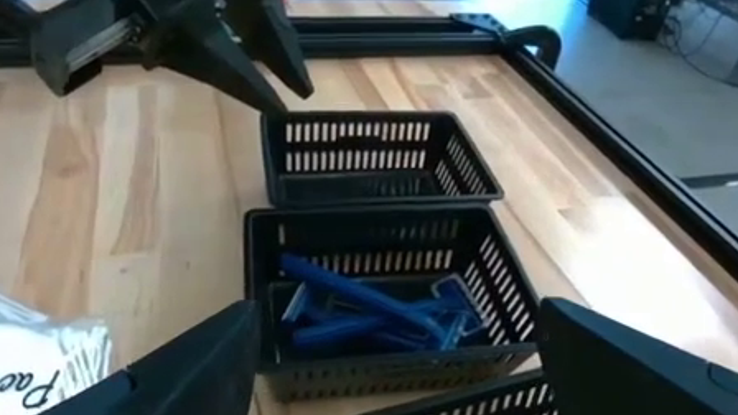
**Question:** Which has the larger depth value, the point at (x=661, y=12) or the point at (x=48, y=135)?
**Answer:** point at (x=661, y=12)

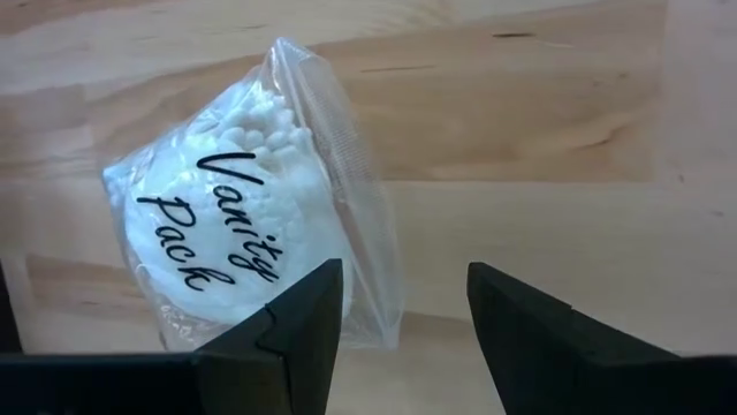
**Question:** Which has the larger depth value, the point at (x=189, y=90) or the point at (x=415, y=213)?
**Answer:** point at (x=189, y=90)

